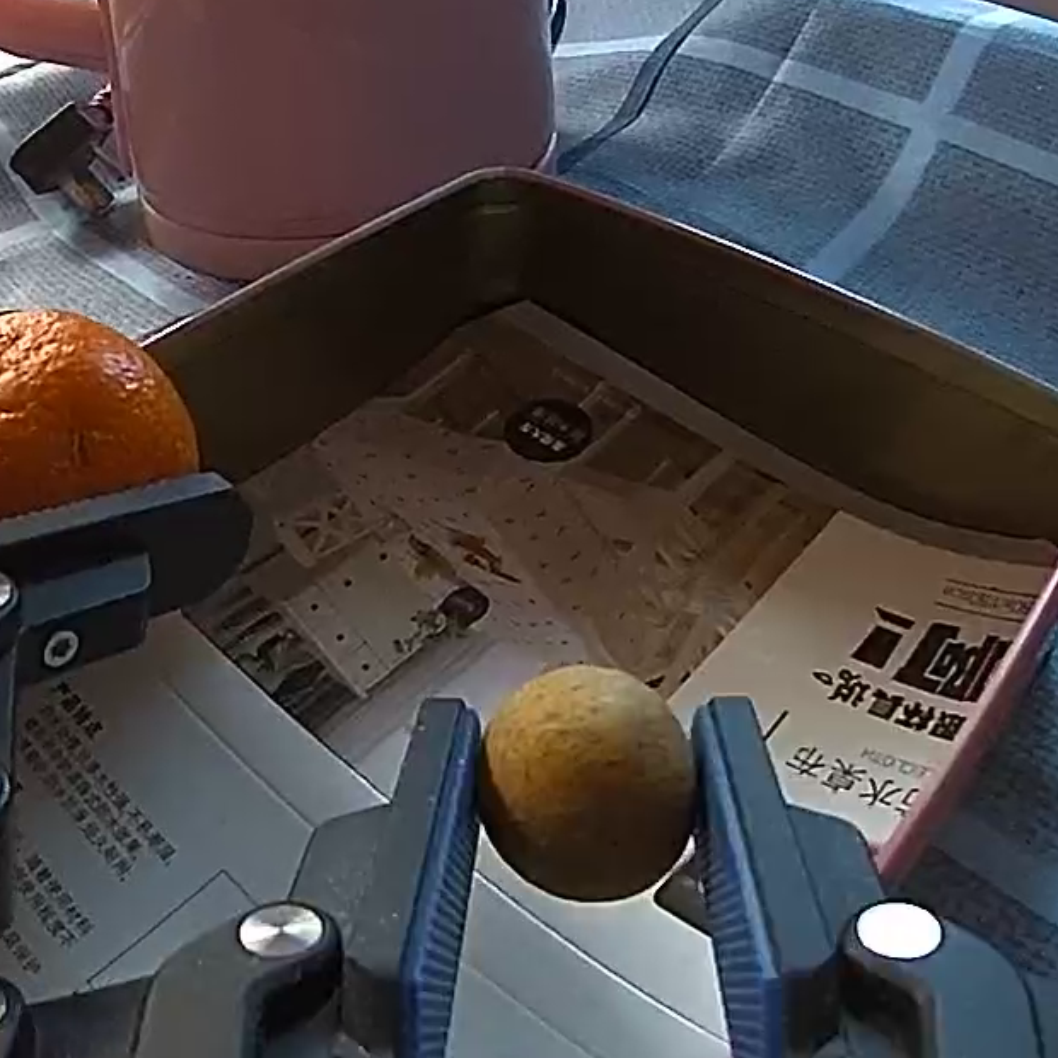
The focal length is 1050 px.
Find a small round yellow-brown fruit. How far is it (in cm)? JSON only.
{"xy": [586, 790], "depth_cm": 10.5}
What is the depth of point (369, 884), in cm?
8.5
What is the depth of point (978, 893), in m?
0.150
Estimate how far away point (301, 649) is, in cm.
18.5
